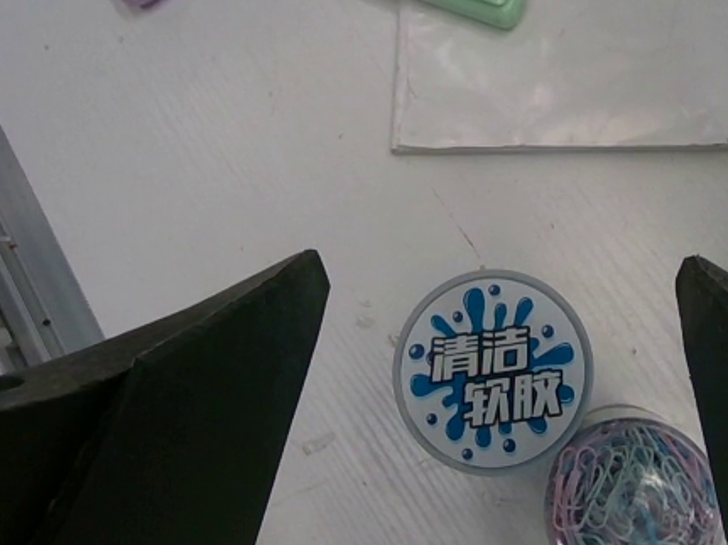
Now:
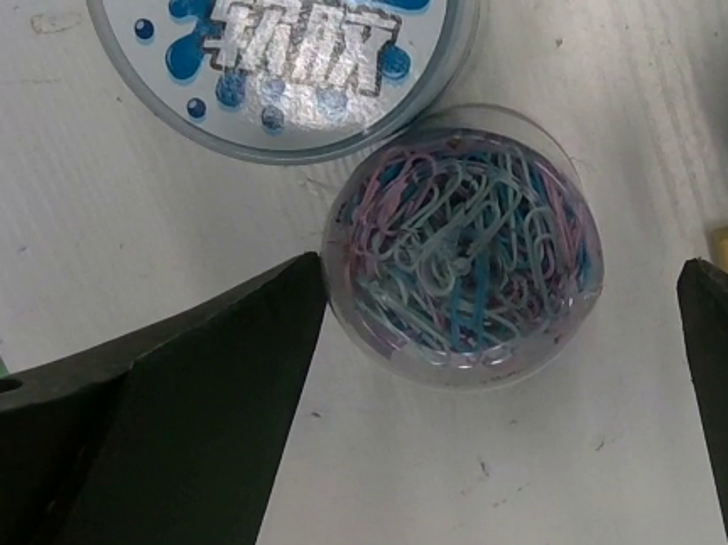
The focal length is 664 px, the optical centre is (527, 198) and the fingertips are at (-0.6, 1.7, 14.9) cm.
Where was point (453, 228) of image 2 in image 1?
[618, 489]
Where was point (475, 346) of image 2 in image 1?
out of view
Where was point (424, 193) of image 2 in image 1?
[593, 472]
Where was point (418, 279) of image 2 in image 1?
[608, 532]
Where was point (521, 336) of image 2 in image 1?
out of view
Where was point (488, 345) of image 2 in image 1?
out of view
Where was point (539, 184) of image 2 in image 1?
[659, 441]
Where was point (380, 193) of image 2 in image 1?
[565, 482]
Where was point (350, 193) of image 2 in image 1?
[548, 487]
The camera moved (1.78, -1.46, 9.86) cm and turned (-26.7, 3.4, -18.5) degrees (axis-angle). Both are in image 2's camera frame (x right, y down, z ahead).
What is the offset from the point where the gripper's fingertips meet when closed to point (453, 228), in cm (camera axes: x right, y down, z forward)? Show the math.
In image 1: (618, 489)
Lens distortion: small
Corrected for the turn = (618, 489) rotated by (26.7, -3.4, 18.5) degrees = (531, 173)
Shift in x = 531 - 453 = 78 px
Pixels from centre = 531 - 527 = 4 px
Depth = (focal length * move right - pixels from centre * move ahead) / shift = (664 * 1.78 - 4 * 9.86) / 78 = (1181.92 - 39.44) / 78 = 1142.48 / 78 = 14.6 cm
Right of the camera = (x - centre x) * depth / focal length = (453 - 527) * 14.6 / 664 = -1.6 cm
Down from the camera = (y - centre y) * depth / focal length = (228 - 198) * 14.6 / 664 = 0.7 cm
From the fingertips = (right, down, depth) - fingertips = (-1.6, 0.7, 14.6) - (-0.6, 1.7, 14.9) = (-1.0, -1.0, -0.3) cm
Is that point where the fingertips would close? maybe
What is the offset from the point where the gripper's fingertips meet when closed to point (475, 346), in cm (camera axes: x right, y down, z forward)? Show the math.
In image 1: out of view, so can't triangulate
Estimated depth ≈ 14.8 cm
Right of the camera = (x - centre x) * depth / focal length = (475 - 527) * 14.8 / 664 = -1.2 cm
Down from the camera = (y - centre y) * depth / focal length = (346 - 198) * 14.8 / 664 = 3.3 cm
From the fingertips = (right, down, depth) - fingertips = (-1.2, 3.3, 14.8) - (-0.6, 1.7, 14.9) = (-0.6, 1.6, -0.1) cm
Is that point where the fingertips would close? yes
